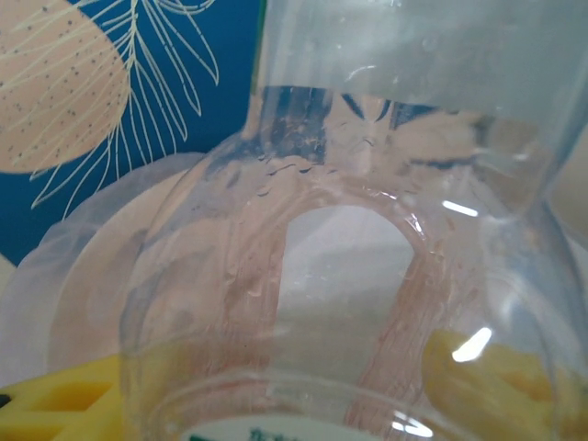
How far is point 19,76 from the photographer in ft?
0.971

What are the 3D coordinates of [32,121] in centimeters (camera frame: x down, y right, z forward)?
(-8.9, -23.7, 32.3)

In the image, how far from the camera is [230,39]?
0.357 m

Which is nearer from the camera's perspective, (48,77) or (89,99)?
(48,77)

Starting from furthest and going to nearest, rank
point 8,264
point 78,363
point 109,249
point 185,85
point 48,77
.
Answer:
point 8,264
point 185,85
point 48,77
point 109,249
point 78,363

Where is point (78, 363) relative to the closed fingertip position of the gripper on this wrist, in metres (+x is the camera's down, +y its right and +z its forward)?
(0.059, -0.143, 0.141)

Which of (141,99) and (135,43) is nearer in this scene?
(135,43)

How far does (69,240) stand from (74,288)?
0.038 metres

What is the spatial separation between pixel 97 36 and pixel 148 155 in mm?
130

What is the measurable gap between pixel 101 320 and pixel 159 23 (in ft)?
0.839

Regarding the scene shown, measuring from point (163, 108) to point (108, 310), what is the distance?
8.21 inches

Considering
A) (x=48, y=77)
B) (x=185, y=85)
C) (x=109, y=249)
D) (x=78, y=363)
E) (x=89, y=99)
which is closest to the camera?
(x=78, y=363)

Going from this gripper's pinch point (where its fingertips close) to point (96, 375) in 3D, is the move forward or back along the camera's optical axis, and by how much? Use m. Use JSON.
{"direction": "back", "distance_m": 0.021}

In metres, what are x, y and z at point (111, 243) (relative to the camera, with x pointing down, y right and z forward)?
(0.018, -0.141, 0.276)

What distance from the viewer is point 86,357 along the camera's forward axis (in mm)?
244

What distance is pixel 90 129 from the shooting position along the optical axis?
352 mm

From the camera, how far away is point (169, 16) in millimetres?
319

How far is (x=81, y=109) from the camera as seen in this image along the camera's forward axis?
13.23 inches

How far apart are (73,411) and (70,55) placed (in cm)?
33.3

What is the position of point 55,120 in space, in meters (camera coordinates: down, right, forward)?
(-0.092, -0.221, 0.331)

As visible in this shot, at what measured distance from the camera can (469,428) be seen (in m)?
0.067

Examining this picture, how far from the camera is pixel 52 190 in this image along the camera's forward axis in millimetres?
376

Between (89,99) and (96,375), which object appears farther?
(89,99)

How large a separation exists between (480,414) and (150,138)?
1.300 ft

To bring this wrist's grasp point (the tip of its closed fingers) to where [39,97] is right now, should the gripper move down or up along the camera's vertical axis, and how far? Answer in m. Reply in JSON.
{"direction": "up", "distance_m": 0.142}

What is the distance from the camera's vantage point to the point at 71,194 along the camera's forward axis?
389 mm

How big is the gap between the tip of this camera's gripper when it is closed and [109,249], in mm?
231
